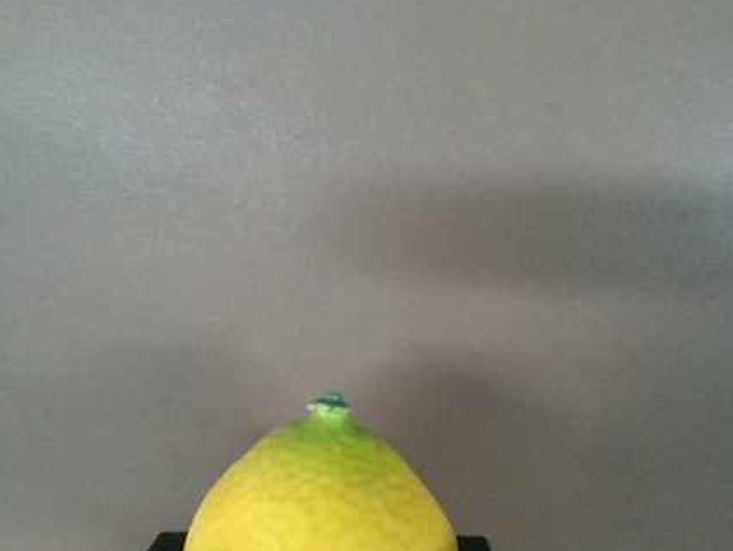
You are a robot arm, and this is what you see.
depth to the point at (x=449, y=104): 8.2 in
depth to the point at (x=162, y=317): 8.7 in
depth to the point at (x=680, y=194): 8.2 in
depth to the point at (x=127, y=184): 8.5 in
